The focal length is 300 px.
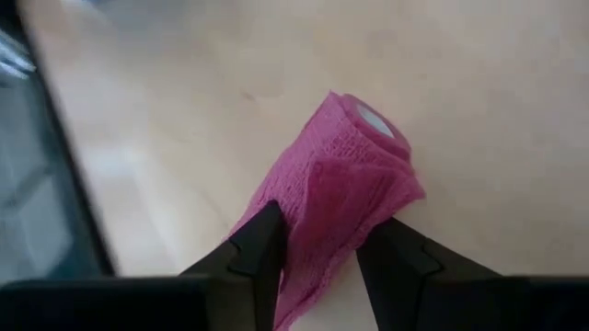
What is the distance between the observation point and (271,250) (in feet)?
0.247

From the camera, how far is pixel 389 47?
13.9cm

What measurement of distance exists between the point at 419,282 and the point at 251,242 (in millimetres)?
38

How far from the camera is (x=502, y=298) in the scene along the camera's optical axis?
41 millimetres

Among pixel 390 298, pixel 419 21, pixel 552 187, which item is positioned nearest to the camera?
pixel 390 298

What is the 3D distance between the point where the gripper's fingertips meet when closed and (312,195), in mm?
30

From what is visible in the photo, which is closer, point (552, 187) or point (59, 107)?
point (552, 187)

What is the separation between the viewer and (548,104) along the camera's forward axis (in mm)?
111

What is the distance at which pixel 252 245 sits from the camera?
72 millimetres

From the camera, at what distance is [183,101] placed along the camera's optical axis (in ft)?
0.621

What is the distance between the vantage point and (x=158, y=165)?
0.191m

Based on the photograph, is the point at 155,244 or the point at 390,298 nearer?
the point at 390,298

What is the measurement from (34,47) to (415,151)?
0.349 m

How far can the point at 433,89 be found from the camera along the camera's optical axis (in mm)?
129

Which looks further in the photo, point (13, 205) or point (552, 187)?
point (13, 205)

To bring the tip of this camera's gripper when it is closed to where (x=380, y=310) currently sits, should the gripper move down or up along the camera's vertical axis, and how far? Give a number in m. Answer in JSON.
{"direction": "down", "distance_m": 0.022}

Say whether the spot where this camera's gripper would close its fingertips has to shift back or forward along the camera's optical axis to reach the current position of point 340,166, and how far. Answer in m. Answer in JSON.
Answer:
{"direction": "back", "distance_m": 0.028}

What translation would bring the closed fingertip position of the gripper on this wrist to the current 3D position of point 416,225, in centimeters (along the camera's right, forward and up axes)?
(4.1, 1.5, -0.7)

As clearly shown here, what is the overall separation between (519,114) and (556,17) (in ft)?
0.129

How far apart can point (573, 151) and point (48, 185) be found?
0.326m

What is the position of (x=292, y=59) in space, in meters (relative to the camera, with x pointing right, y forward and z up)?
(-0.001, 0.160, 0.056)

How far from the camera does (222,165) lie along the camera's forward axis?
0.558 feet

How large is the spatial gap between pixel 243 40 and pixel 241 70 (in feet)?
0.060

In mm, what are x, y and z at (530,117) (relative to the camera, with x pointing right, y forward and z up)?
(90, 113, 18)

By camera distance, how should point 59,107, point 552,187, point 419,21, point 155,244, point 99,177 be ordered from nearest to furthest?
point 552,187
point 419,21
point 155,244
point 99,177
point 59,107

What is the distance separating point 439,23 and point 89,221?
0.816 ft

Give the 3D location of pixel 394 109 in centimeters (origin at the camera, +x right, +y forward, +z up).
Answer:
(4.5, 13.4, 2.4)
